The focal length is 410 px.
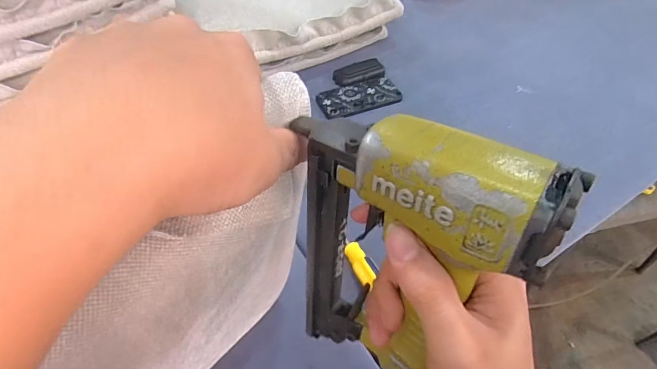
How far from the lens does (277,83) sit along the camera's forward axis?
0.23 meters

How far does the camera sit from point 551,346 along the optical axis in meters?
1.29

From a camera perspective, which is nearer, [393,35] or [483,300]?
[483,300]

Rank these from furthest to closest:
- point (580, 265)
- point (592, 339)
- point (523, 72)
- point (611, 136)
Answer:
1. point (580, 265)
2. point (592, 339)
3. point (523, 72)
4. point (611, 136)

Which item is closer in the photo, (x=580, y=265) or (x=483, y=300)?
(x=483, y=300)

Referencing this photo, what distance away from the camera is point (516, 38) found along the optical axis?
1.05m

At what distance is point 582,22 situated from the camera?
3.682 feet

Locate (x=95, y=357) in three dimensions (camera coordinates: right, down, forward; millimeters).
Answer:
(-108, 81, 191)

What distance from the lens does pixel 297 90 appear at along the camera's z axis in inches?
9.17

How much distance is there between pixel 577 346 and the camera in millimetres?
1305

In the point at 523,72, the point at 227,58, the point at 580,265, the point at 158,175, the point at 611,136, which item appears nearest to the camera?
the point at 158,175

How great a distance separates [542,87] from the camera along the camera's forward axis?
87.4 centimetres

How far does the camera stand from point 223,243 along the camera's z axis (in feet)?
0.73

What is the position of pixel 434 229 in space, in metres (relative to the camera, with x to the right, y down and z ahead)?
(0.047, 0.020, 0.182)

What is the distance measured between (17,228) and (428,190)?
0.14 m

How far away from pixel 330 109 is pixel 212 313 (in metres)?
0.58

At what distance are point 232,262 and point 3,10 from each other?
1.785 feet

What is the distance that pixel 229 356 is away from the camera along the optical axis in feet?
1.54

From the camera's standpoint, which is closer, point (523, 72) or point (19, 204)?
point (19, 204)

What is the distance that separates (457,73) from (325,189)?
0.78 m

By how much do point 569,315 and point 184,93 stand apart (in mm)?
1580

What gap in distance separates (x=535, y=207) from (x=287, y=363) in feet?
1.33

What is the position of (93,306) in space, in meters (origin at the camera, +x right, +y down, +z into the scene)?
(-0.100, 0.052, 0.175)
